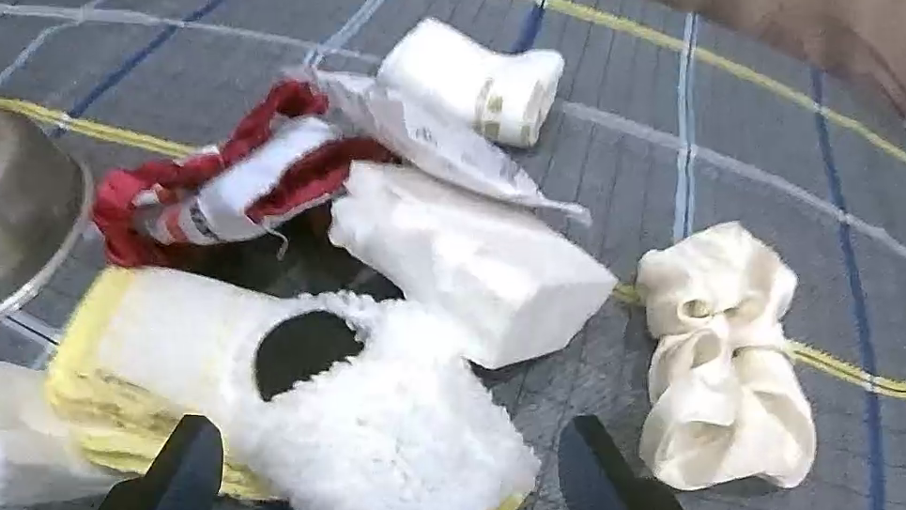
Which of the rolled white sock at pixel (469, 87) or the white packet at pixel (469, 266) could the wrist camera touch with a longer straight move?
the rolled white sock
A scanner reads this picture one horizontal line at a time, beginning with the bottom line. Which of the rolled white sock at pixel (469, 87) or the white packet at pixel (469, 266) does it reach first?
the white packet
